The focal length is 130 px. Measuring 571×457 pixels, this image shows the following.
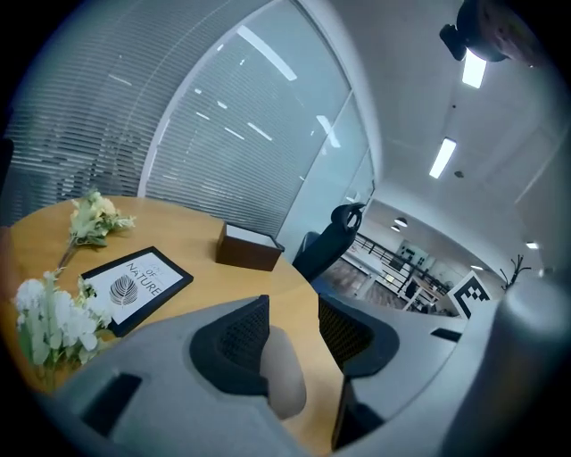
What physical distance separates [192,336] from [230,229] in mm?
416

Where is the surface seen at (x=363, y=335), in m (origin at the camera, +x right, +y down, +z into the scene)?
(0.040, 0.058, 0.056)

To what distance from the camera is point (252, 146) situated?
73.2 cm

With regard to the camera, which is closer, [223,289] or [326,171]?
[223,289]

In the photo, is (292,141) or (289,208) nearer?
(292,141)

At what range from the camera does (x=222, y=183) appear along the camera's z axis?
2.376ft

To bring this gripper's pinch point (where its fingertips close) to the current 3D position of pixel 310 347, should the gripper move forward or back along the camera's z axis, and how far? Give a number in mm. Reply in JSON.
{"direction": "forward", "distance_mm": 131}

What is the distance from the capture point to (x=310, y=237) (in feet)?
3.82

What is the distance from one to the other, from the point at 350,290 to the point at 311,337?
7.762 feet

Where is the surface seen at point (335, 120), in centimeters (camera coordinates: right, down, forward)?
(44.3, -104.3, 106.1)

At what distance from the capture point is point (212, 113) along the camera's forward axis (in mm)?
496

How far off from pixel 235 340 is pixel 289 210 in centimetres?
121.0

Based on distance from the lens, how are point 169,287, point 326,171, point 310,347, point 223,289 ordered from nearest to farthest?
point 169,287 → point 310,347 → point 223,289 → point 326,171

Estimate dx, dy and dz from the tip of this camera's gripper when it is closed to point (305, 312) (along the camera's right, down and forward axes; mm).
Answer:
(39, 186, 237)

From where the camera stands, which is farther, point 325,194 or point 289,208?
point 325,194

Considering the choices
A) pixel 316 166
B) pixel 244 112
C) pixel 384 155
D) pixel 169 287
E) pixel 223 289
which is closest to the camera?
pixel 169 287

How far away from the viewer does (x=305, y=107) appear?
2.617 ft

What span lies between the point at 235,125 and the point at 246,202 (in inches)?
19.01

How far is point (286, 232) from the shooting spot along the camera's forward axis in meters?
1.38

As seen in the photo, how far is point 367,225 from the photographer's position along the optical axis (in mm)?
4284

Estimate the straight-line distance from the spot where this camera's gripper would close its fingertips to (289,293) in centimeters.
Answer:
33.0

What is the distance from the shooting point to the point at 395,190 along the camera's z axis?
300.4cm

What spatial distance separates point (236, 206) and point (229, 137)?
42.5 centimetres

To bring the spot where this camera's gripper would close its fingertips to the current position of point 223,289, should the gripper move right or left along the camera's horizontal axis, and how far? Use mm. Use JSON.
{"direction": "left", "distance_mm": 168}

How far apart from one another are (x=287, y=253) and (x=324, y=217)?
71.3 centimetres

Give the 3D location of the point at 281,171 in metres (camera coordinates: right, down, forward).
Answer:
(-0.057, -0.432, 0.973)

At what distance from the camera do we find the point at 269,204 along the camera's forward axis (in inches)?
41.66
